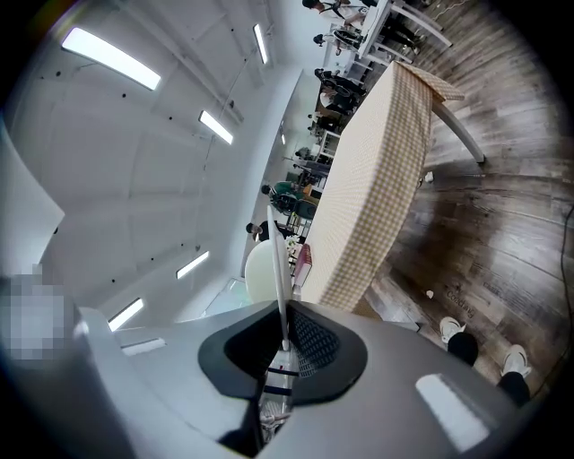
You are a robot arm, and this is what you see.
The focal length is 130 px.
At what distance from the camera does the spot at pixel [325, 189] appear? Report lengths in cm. Approx. 106.7 cm
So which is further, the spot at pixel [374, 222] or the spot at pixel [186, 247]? The spot at pixel [186, 247]
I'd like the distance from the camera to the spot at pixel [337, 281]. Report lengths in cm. Approx. 43.3 cm
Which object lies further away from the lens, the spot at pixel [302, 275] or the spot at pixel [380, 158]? The spot at pixel [302, 275]
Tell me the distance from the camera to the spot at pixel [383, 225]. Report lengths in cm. Approx. 37.1 cm
